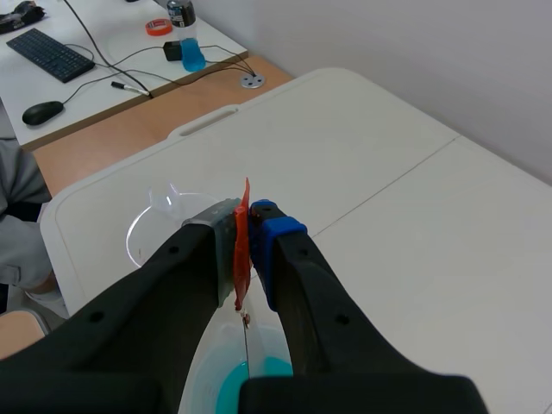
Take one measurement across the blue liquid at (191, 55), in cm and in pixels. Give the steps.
True span: about 9.1 cm
Endpoints: (186, 39), (197, 70)
Span in the image = sqrt((197 - 186)^2 + (70 - 39)^2) = 33 px
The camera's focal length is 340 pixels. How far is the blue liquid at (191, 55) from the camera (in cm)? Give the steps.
Distance from the camera = focal length * true span / span in the image = 340 * 9.1 / 33 = 93.8 cm
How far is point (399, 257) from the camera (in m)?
0.388
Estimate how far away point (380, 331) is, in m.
0.340
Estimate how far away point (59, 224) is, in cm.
42.6
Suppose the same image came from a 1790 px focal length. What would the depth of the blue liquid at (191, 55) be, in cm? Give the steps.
Distance from the camera = focal length * true span / span in the image = 1790 * 9.1 / 33 = 493.6 cm
